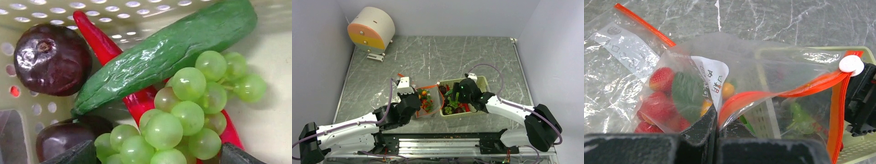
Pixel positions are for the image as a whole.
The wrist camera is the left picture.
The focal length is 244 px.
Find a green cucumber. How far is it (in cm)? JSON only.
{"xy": [168, 51], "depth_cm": 15.0}
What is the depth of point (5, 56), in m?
0.164
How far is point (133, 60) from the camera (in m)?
0.156
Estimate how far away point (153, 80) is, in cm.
15.8
